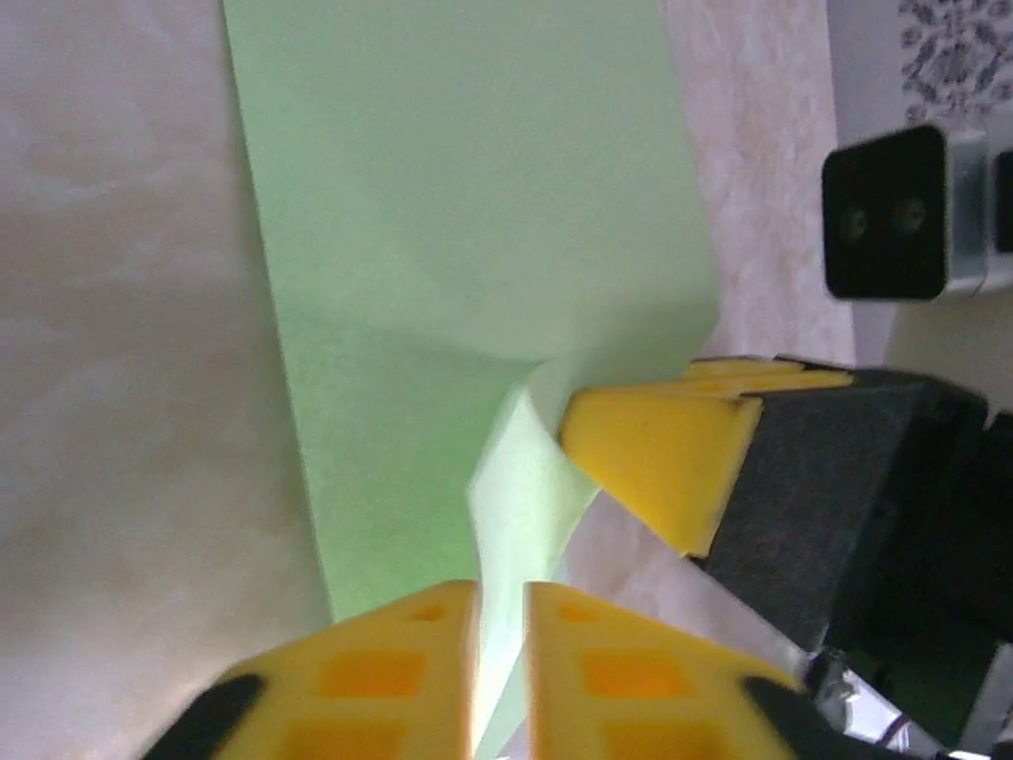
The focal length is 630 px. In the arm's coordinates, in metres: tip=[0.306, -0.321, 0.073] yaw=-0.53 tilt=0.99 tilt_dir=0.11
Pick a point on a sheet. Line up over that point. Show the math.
Sheet: at (459, 238)
Going straight down, the gripper lands at: (289, 559)
Gap right in the image ≈ 0.043 m
Gap up in the image ≈ 0.077 m
Image right, in the arm's axes = (cos(yaw), sin(yaw)) = (cos(-0.53), sin(-0.53)) = (0.863, -0.506)
Image up, in the arm's axes = (-sin(yaw), cos(yaw)) = (0.506, 0.863)
Move = gap right × image right + gap up × image up = 0.043 × (0.863, -0.506) + 0.077 × (0.506, 0.863) = (0.076, 0.045) m
Target = tip + move = (0.306, -0.321) + (0.076, 0.045) = (0.382, -0.276) m
Length of the move = √(0.076² + 0.045²) = 0.088 m
Lined up before moving (within 0.02 m)? 0.088 ≥ 0.02, so no
